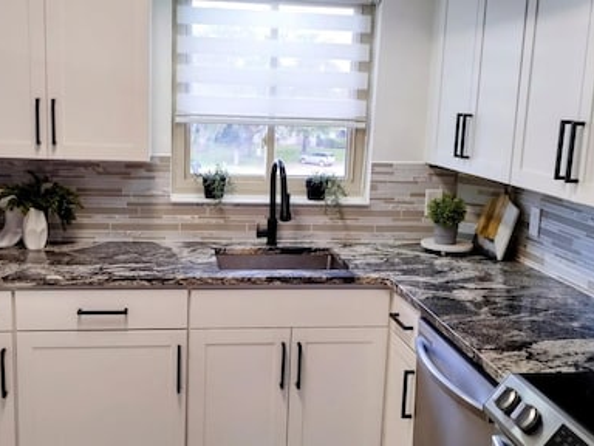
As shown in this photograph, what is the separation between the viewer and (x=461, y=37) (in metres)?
2.66

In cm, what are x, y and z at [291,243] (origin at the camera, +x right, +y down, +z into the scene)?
(-2, 9, 293)

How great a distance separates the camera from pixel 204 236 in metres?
2.94

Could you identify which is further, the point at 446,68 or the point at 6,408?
the point at 446,68

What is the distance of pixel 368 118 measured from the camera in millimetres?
3036

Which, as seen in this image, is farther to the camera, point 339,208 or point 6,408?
point 339,208

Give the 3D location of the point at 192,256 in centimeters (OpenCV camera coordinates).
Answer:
(-40, 13, 265)

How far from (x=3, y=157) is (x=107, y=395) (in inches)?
36.1

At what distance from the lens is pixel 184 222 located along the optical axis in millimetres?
2919

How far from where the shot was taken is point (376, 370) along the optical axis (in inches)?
98.4

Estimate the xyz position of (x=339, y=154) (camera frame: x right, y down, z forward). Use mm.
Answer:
(190, -309, 3114)

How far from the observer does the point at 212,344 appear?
2387 millimetres

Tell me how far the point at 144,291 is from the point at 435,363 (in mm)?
977

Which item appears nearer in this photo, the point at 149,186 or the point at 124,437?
the point at 124,437

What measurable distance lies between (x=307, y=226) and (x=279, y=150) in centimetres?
36

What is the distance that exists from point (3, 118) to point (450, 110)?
1.68 metres

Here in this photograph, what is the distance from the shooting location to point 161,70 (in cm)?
279

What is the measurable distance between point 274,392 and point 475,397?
91cm

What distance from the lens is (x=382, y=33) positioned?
2916 mm

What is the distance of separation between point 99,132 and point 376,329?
1.22 metres

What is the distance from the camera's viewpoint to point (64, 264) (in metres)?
2.43
